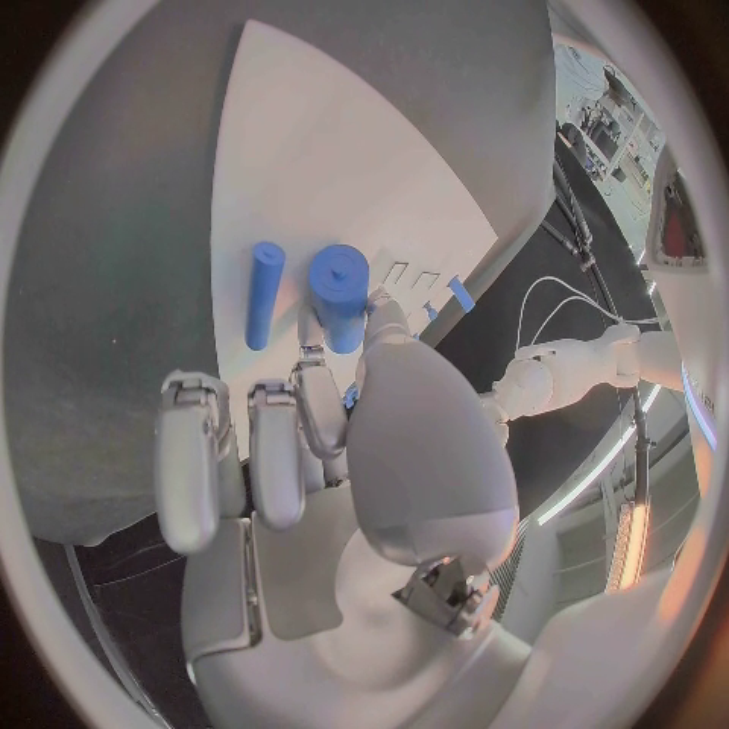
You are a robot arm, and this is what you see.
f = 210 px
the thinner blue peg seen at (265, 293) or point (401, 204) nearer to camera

the thinner blue peg seen at (265, 293)

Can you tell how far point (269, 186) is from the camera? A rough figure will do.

around 0.06 meters

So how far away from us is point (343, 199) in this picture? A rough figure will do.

around 0.09 meters

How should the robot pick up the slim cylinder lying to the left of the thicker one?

Pinch it gently across its narrow sides

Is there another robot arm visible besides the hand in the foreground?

Yes, on the right

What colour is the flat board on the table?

White or pale cream

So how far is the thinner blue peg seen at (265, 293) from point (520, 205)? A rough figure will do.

around 0.39 meters

